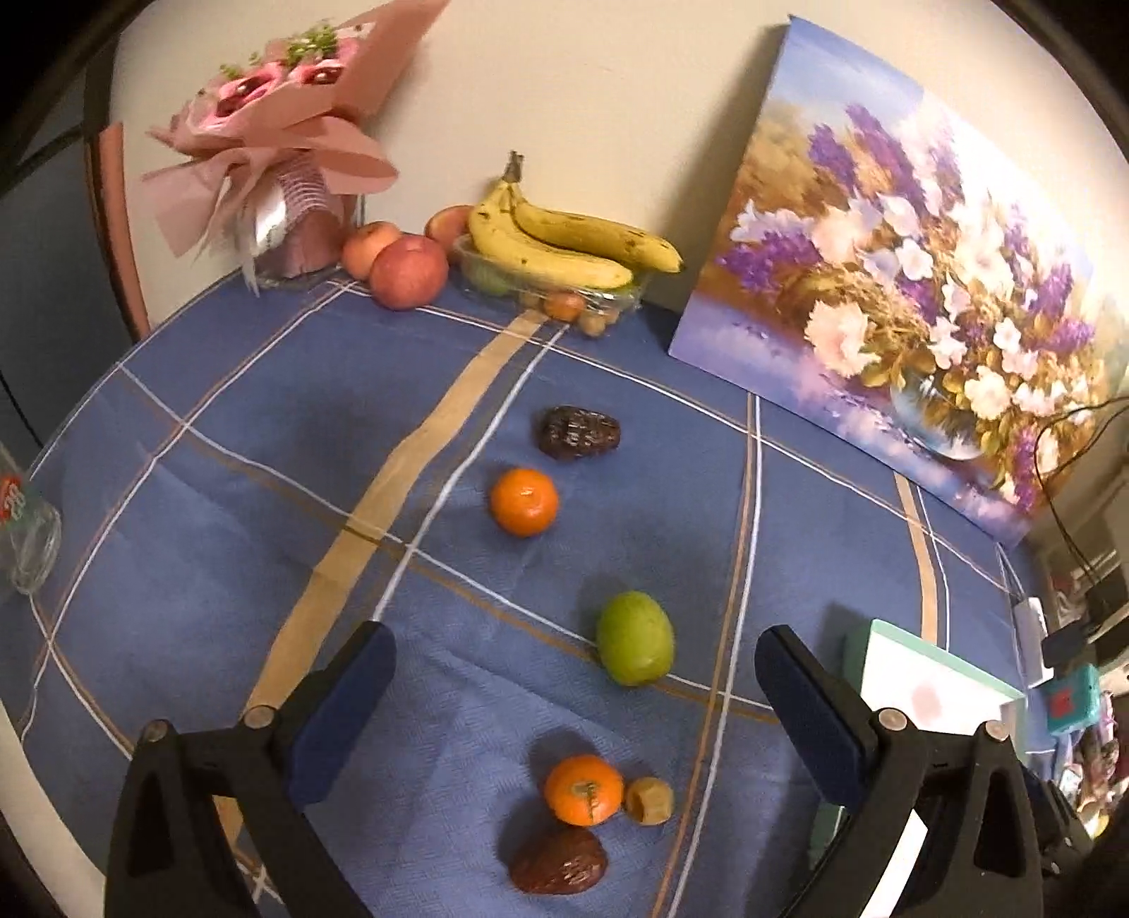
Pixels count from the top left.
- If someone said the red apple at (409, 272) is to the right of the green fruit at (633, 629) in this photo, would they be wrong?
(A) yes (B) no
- A
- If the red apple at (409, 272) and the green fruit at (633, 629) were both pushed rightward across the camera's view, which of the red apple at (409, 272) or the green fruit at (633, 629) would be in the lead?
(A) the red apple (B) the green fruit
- B
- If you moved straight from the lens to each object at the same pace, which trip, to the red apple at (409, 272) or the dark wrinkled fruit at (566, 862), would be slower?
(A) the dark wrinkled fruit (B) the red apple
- B
